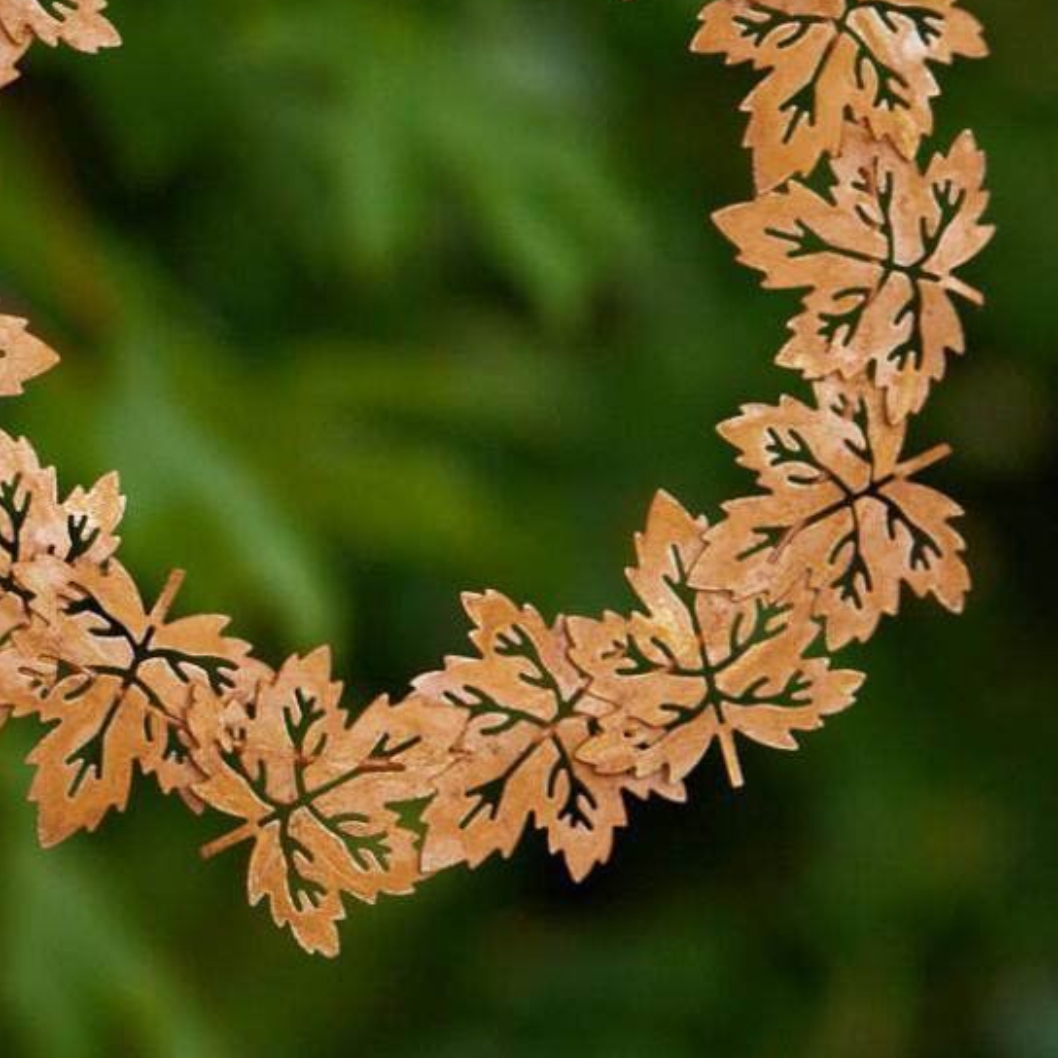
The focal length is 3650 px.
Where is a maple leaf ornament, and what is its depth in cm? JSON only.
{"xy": [314, 796], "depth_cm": 80.3}
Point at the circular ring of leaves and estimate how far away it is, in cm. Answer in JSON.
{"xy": [512, 664], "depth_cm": 80.4}
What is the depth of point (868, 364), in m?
0.820
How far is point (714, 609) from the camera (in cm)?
80.9
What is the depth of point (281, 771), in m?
0.803
